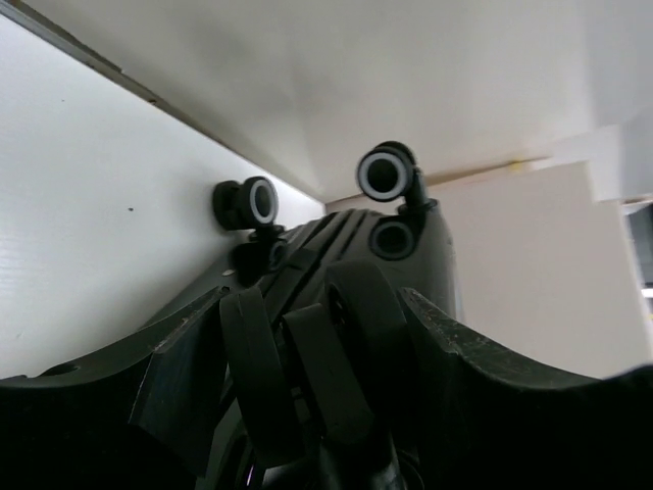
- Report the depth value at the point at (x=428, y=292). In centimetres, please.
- 25.4 centimetres or so.
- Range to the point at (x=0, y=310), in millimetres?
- Somewhere near 207 millimetres.
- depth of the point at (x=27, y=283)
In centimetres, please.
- I'd estimate 22.1 centimetres.
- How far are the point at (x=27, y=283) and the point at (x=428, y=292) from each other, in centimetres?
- About 23.5 centimetres.
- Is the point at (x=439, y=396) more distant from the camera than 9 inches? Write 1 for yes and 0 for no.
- 0
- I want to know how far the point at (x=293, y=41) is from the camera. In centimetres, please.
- Its depth is about 31.5 centimetres.
